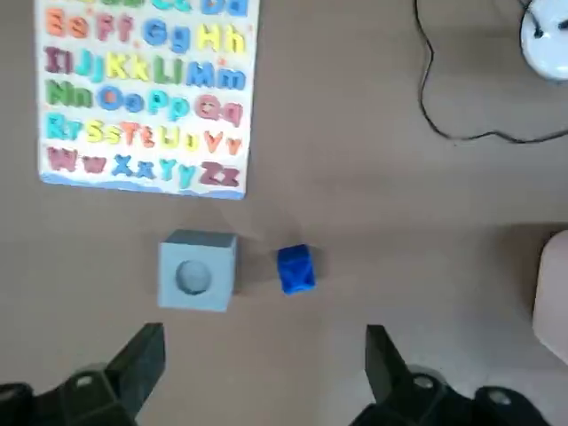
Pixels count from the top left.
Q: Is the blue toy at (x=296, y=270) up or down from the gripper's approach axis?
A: Down
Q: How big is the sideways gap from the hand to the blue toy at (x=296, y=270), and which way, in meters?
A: Right 0.018 meters
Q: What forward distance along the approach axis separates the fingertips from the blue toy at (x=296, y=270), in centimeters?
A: ~30.5 centimeters
